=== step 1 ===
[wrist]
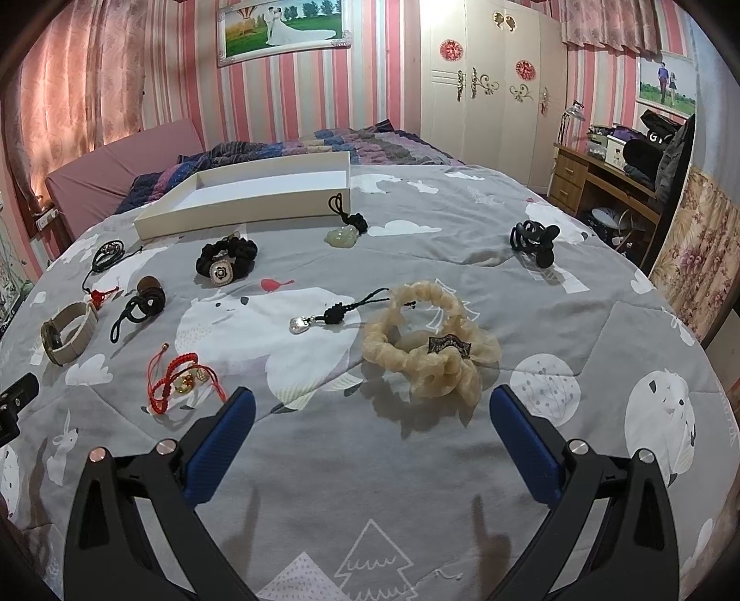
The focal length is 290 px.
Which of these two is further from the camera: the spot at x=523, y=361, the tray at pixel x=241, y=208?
The tray at pixel x=241, y=208 sits farther back.
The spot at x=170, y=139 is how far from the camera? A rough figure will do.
Its depth is about 177 cm.
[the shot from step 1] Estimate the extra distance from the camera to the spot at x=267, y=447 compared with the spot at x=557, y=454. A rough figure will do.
Roughly 7 cm.
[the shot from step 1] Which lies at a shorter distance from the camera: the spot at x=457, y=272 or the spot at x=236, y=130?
Should be the spot at x=457, y=272.
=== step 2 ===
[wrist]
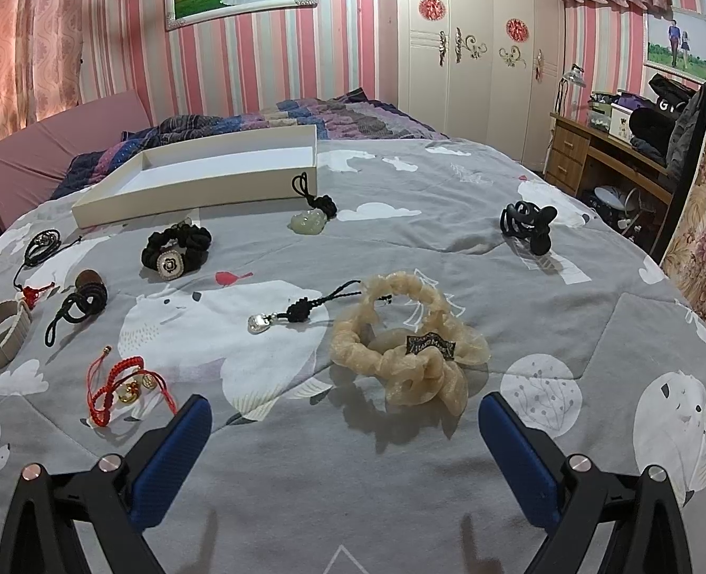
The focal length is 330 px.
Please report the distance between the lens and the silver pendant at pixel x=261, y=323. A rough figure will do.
About 19 cm from the camera.
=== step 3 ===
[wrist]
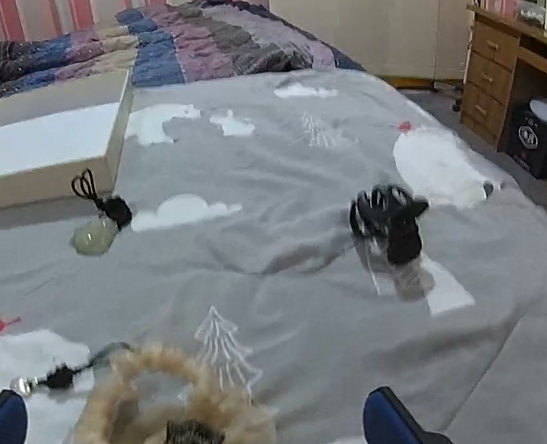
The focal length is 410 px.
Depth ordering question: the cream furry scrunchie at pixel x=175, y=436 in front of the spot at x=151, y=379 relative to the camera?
Yes.
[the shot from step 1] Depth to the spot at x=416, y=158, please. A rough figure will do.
The camera is 140 cm from the spot at x=416, y=158.
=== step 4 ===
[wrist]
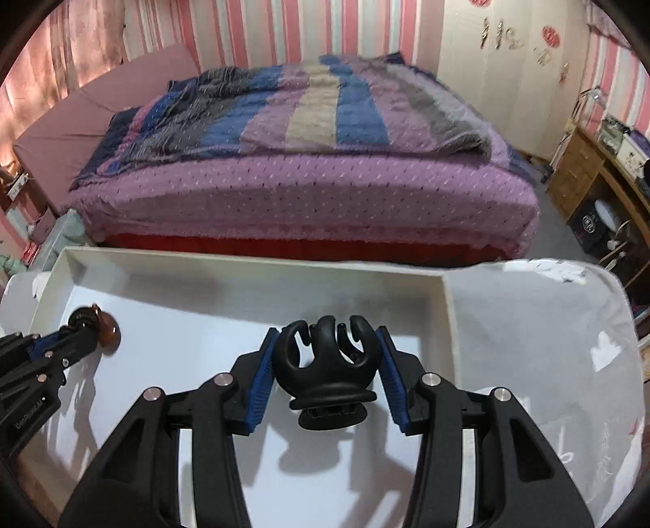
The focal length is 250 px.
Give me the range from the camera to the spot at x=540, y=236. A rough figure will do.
Its depth is about 117 cm.
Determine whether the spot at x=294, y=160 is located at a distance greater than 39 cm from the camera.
Yes.
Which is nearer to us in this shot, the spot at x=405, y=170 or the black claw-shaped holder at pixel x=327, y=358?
The black claw-shaped holder at pixel x=327, y=358 is the nearer one.
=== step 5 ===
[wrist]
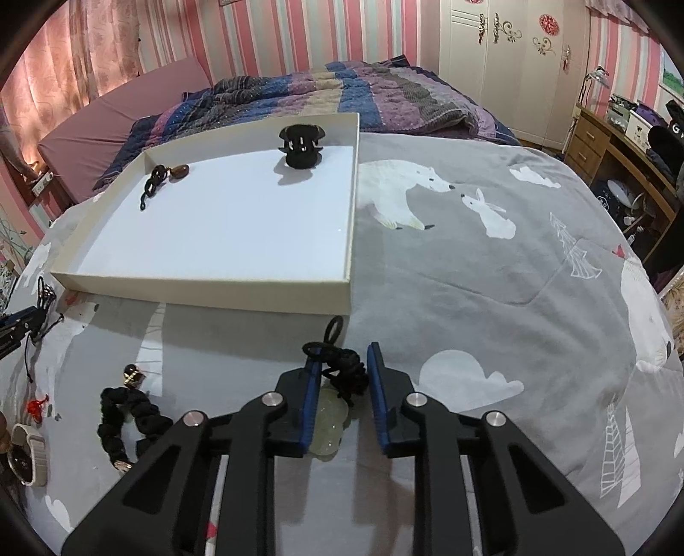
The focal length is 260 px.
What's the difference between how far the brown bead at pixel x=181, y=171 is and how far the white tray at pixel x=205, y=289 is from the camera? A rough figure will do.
By about 12 cm.
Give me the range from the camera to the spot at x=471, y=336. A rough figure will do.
The camera is 14 cm from the spot at x=471, y=336.
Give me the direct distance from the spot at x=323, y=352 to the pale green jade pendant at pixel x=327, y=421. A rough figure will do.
Just about 4 cm.
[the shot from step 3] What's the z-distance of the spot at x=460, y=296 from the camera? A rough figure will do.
I'd estimate 24 cm.
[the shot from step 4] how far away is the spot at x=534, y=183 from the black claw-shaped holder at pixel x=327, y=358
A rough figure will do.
approx 103 cm
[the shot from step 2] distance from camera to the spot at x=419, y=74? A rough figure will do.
Its depth is about 203 cm.
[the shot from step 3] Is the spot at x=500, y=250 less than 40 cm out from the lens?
Yes.
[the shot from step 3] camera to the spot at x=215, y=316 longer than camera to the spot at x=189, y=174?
No.
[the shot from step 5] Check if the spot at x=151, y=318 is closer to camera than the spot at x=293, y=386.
No.
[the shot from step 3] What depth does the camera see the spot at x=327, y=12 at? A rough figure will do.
Approximately 231 cm.
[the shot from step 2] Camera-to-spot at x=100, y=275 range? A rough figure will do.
About 23 cm from the camera.
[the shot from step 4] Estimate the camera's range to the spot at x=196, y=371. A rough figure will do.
It's 13 cm away.
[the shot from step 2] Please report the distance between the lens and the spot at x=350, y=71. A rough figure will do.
It's about 246 cm away.
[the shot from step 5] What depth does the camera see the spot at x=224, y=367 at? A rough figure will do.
The camera is 13 cm from the spot at x=224, y=367.
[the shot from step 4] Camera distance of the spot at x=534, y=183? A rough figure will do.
The camera is 66 cm from the spot at x=534, y=183.
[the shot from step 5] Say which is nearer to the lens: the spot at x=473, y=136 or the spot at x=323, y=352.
Going with the spot at x=323, y=352.
